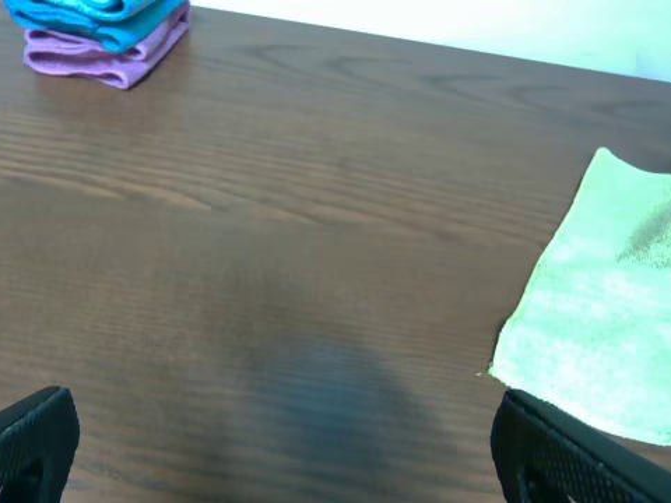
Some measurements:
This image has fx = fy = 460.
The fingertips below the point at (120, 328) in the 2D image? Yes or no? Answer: yes
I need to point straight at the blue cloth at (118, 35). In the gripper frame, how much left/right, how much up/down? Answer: left 13.5 centimeters, then up 7.0 centimeters
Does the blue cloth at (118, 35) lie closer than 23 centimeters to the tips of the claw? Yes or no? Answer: no
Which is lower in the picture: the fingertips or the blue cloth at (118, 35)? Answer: the fingertips
